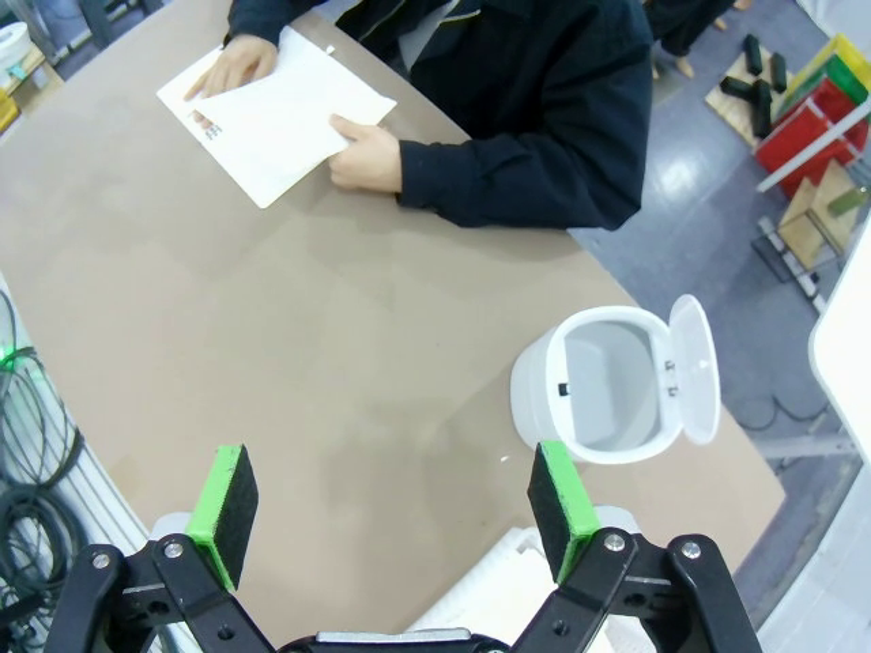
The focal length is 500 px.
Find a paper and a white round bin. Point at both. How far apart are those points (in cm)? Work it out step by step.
Paper: pixel (270, 135), depth ≈ 56.2 cm
White round bin: pixel (613, 384), depth ≈ 51.9 cm
Offset across the image ≈ 50.4 cm
Depth offset = 56.2 - 51.9 = 4.3 cm
Distance = √(offset across the image² + depth offset²) = √(50.4² + 4.3²) = 50.6 cm
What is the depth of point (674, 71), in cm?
173.2
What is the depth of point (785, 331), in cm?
151.6
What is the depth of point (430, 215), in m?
0.554
